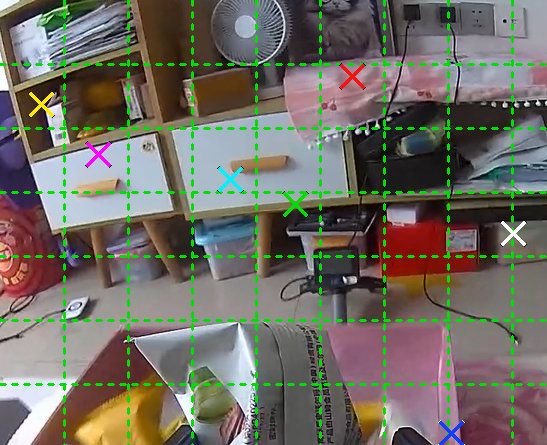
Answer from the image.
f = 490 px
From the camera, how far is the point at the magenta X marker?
About 110.0 centimeters
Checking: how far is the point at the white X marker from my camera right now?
About 102.5 centimeters
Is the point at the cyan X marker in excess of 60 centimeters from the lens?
Yes
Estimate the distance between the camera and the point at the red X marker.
About 99.3 centimeters
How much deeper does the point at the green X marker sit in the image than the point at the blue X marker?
About 85.2 centimeters
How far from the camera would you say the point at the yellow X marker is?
About 115.6 centimeters
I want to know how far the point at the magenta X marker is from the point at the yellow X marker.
About 25.1 centimeters
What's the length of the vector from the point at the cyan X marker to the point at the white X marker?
About 64.5 centimeters
